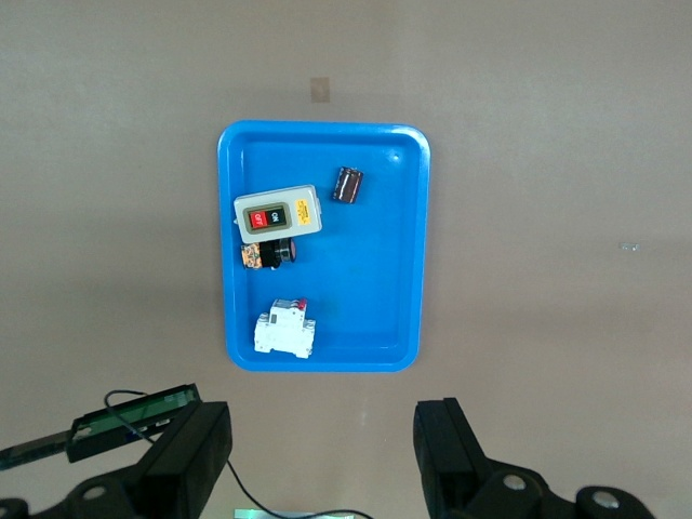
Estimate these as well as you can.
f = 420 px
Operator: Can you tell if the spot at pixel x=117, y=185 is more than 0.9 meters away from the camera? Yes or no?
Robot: No.
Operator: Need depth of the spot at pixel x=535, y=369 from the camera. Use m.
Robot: I'd say 0.627 meters.
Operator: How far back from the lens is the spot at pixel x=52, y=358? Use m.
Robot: It's roughly 0.599 meters from the lens.
